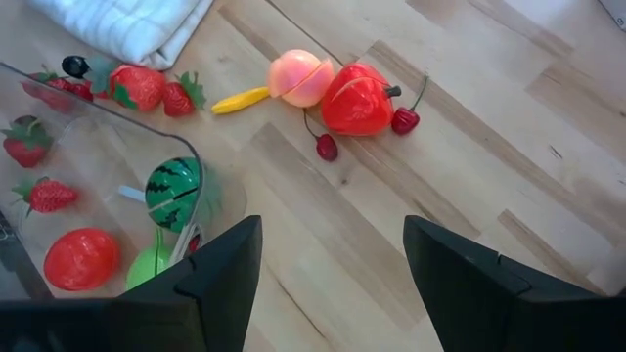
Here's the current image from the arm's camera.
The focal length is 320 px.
range to the red fruit at (357, 100) - 24.8 centimeters.
lens-to-spot at pixel (406, 135) distance - 28.5 centimeters.
distance between the spot at pixel (484, 76) and the red fruit at (357, 100) - 12.8 centimeters.
the spot at pixel (444, 62) camera range - 29.1 centimeters.
the spot at pixel (119, 178) z-depth - 32.5 centimeters.
depth at the spot at pixel (484, 76) - 28.3 centimeters.
